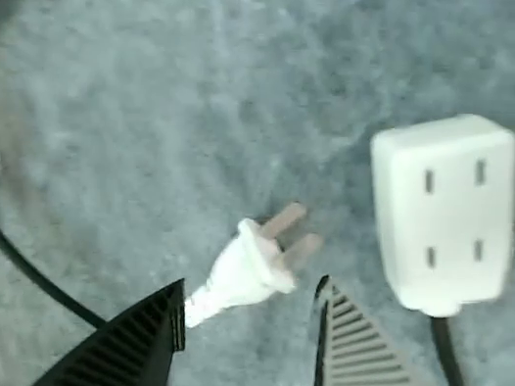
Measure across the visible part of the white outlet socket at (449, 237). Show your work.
Real span ≈ 5.4 cm
Edge pixels: (442, 120), (454, 313)
Span in pixels = √((454 - 442)² + (313 - 120)²) = 193 px
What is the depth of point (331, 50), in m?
0.117
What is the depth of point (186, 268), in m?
0.148
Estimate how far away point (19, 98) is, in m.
0.133
